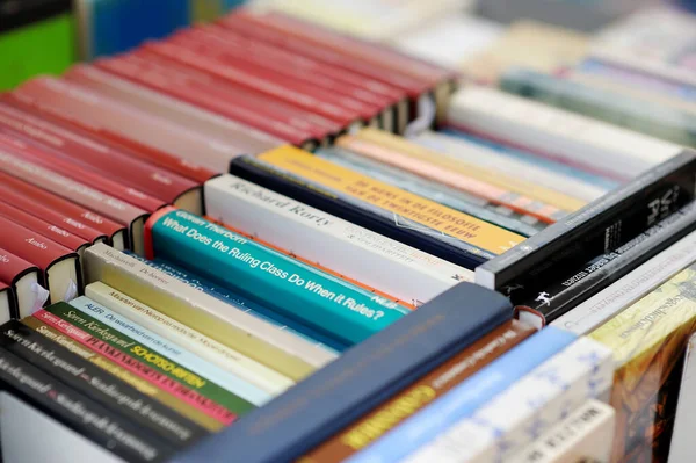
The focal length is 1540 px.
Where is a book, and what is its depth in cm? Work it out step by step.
Pixel: (376, 205)
Endpoints: (234, 159), (506, 250)
Span in the image = √((506 - 234)² + (250 - 159)²) = 287 px
True span ≈ 19.2 cm
Depth = focal length · true span / span in the image = 1540 · 19.2 / 287 = 103.0 cm
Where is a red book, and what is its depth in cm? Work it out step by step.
Pixel: (259, 82)
Endpoints: (147, 43), (359, 120)
Span in the image = √((359 - 147)² + (120 - 43)²) = 226 px
True span ≈ 18.1 cm
Depth = focal length · true span / span in the image = 1540 · 18.1 / 226 = 123.3 cm
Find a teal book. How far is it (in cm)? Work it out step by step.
Pixel: (268, 277)
Endpoints: (145, 226), (389, 324)
Span in the image = √((389 - 145)² + (324 - 226)²) = 263 px
True span ≈ 16.5 cm
Depth = focal length · true span / span in the image = 1540 · 16.5 / 263 = 96.6 cm
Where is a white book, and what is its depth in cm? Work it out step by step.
Pixel: (330, 240)
Endpoints: (204, 192), (471, 280)
Span in the image = √((471 - 204)² + (280 - 192)²) = 281 px
True span ≈ 18.2 cm
Depth = focal length · true span / span in the image = 1540 · 18.2 / 281 = 99.7 cm
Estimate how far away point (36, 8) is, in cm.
156.1
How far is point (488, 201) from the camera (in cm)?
107.1
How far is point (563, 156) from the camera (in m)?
1.185
